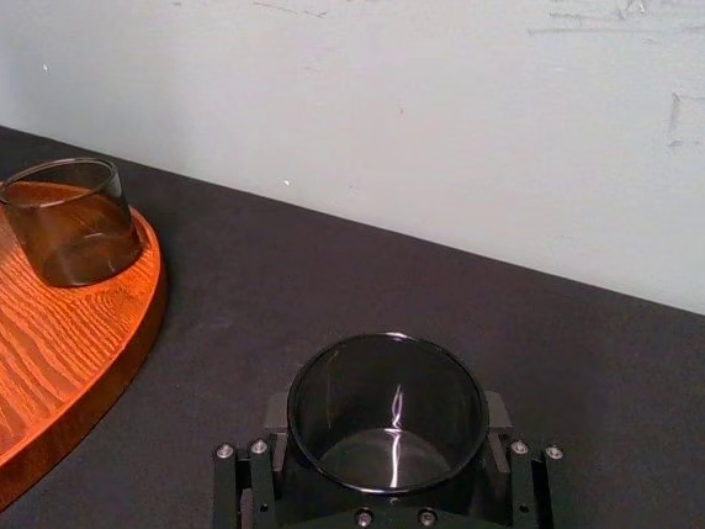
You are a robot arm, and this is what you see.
1. is the point at 625,227 closer than 13 centimeters to the camera
Answer in JSON.
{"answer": false}
2. How far off is the point at 505,137 from whoever took this picture in centimetres? Round it. Answer in JSON.
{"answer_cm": 30}
3. Need depth of the point at 512,345 from the camera. In centimetres, please. Round it. Answer in JSON.
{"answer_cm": 27}
4. Now find how far the point at 625,227 is from the point at 179,491. In centimetres, please. Round it. Answer in JSON.
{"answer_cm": 28}
